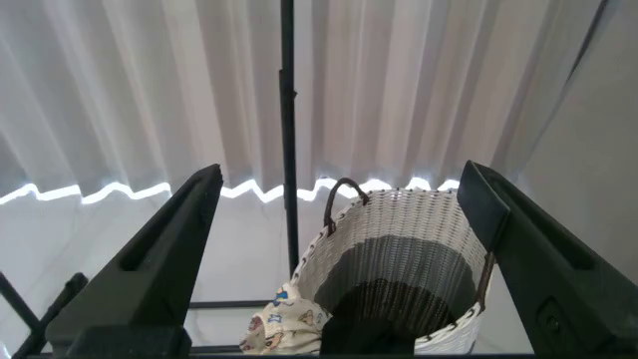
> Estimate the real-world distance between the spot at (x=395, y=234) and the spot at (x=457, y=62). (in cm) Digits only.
73.6
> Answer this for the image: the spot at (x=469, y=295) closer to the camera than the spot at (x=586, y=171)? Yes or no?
yes
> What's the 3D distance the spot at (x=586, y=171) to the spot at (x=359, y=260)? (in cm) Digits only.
82.4
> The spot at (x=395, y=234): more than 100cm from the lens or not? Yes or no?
no
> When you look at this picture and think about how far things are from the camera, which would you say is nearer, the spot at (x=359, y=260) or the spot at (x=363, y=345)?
spot at (x=363, y=345)
